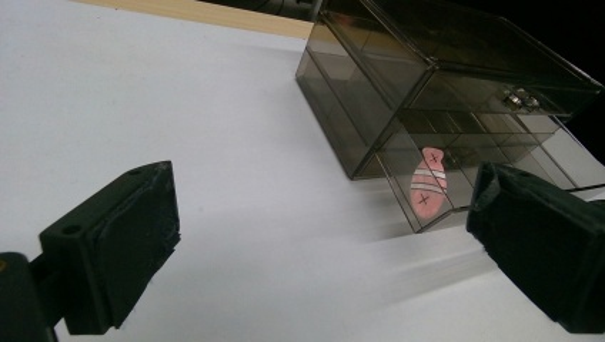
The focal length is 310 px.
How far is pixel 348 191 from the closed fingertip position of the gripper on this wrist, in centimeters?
12.7

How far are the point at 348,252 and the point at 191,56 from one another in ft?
0.724

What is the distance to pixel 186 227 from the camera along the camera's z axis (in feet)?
0.576

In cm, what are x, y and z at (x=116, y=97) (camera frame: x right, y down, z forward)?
(-13.3, -5.3, 22.0)

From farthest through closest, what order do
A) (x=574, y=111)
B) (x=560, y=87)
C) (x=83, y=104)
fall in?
(x=574, y=111)
(x=560, y=87)
(x=83, y=104)

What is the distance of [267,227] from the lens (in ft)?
0.634

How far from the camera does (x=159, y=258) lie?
0.082 metres

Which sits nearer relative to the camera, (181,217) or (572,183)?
(181,217)

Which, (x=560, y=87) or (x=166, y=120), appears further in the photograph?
(x=560, y=87)

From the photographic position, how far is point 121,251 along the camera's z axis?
67 mm

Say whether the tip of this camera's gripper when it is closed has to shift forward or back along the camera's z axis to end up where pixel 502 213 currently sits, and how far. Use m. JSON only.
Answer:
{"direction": "back", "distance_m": 0.032}

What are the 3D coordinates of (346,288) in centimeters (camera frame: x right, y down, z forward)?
(2.6, 7.0, 18.4)

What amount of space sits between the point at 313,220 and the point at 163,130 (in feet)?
0.397

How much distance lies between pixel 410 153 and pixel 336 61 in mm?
103

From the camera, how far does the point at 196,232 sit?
0.175 m

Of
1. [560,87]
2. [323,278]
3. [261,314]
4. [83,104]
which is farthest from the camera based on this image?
[560,87]

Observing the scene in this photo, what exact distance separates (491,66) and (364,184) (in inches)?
4.74

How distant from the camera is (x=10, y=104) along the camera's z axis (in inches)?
7.37

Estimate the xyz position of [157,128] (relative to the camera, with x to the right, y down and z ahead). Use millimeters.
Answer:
(-101, -29, 214)

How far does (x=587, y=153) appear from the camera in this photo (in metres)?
0.288

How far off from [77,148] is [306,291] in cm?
15.9

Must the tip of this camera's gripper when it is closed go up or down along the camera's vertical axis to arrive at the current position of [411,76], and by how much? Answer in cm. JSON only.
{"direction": "up", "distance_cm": 6.4}

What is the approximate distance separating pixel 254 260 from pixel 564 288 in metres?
0.141

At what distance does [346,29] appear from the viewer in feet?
0.779

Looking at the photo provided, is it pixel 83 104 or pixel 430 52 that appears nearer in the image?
pixel 430 52

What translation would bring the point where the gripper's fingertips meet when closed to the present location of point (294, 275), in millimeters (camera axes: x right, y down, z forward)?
(-14, 53, 65)

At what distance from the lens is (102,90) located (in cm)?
22.0
